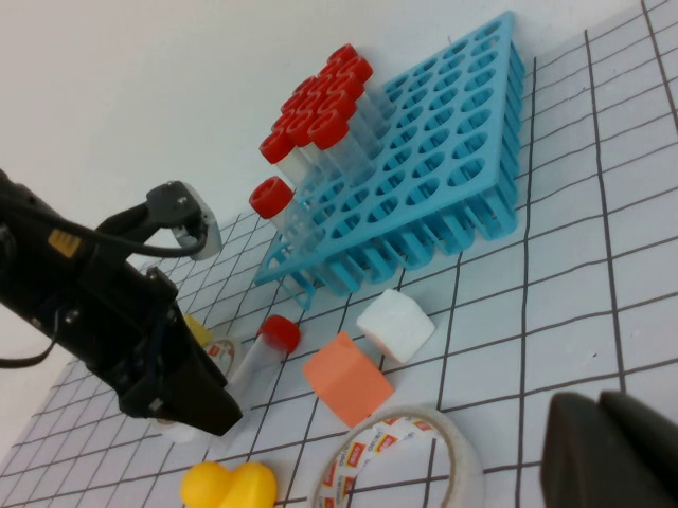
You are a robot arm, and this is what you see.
If I stand where the camera is, which way do I move my hand to go from the red cap seen at [271, 196] to the tape roll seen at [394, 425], left or right?
1: right 2: left
=> 1
If the image were spun a whole turn in its own plane, would the red cap seen at [271, 196] lie to the left or right of the white block seen at [394, 322]?
1: left 2: right
=> 1
